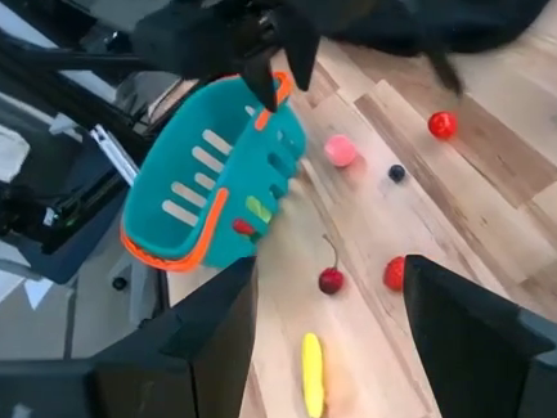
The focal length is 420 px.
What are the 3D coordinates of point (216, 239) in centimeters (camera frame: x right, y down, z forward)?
(-5.9, 3.0, 40.5)

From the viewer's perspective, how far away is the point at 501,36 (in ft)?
1.264

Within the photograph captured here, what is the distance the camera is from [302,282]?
404 mm

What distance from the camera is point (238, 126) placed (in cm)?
54.5

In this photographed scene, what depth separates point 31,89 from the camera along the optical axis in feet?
1.938

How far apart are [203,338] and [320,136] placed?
1.451ft

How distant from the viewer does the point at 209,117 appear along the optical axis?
535 mm

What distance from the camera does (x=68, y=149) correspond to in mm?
1842

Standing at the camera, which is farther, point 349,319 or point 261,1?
point 349,319

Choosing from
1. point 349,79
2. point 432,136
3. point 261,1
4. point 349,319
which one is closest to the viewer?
point 261,1

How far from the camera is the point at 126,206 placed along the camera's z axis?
48.4cm

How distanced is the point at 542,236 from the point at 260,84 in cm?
23.5

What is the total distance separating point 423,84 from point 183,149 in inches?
11.58

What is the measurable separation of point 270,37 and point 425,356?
232 mm

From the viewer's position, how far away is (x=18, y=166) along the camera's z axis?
1700mm

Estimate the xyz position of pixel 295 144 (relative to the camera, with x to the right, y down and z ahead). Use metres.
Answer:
(0.019, -0.072, 0.466)

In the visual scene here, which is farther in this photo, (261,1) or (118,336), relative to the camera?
(118,336)

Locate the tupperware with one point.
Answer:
(210, 174)
